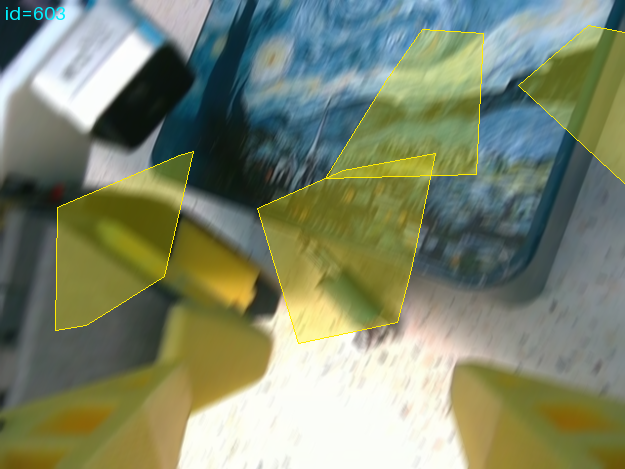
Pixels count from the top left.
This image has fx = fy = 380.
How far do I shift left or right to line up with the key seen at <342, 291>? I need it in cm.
1.1 cm to the right

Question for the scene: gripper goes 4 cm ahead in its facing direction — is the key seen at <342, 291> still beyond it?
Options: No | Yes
Yes

